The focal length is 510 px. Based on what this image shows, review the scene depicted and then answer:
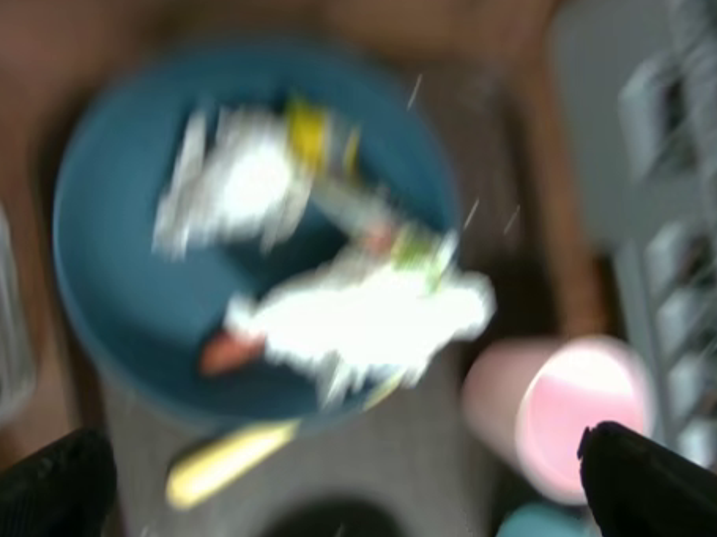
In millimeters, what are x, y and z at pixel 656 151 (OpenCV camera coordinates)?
(174, -68, 303)

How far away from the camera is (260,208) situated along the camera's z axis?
0.265 metres

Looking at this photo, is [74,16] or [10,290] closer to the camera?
[10,290]

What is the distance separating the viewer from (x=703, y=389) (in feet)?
1.000

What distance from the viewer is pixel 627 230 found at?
1.081 feet

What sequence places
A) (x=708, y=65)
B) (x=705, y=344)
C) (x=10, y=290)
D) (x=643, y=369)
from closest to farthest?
(x=10, y=290) → (x=708, y=65) → (x=705, y=344) → (x=643, y=369)

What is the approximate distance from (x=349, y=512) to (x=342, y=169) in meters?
0.209

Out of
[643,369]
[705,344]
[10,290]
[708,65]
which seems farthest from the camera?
[643,369]

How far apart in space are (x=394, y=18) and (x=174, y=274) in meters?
0.219

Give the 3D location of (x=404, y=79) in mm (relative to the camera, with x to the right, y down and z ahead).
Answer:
(30, -123, 335)

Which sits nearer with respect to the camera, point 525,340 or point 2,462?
point 2,462

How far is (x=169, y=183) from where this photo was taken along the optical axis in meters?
0.285

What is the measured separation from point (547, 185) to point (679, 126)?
0.091 m

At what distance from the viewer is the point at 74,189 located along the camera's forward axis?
24.3 centimetres

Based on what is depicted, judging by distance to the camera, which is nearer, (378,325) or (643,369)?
(378,325)

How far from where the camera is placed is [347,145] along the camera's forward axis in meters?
0.292

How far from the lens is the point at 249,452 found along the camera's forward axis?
293mm

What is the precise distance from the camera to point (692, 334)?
1.002 feet

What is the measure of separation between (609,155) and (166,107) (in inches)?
10.65

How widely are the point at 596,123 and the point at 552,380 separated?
179 millimetres

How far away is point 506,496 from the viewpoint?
345 millimetres

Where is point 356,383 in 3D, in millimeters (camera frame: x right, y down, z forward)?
(-1, 64, 285)

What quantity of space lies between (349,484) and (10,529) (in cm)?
27.4
